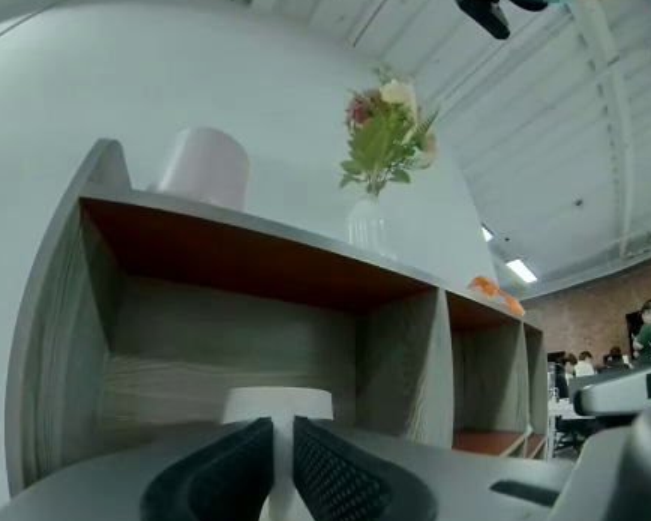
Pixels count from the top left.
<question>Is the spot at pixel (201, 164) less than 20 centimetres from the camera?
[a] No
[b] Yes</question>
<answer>b</answer>
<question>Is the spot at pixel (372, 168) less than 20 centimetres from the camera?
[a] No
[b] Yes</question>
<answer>a</answer>
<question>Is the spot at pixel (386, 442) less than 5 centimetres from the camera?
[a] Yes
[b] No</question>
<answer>b</answer>
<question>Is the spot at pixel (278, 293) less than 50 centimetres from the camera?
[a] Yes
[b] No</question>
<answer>a</answer>
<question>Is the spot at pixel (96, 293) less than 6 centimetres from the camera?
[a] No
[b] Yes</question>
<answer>a</answer>
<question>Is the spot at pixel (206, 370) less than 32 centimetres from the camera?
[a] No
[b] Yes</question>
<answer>b</answer>
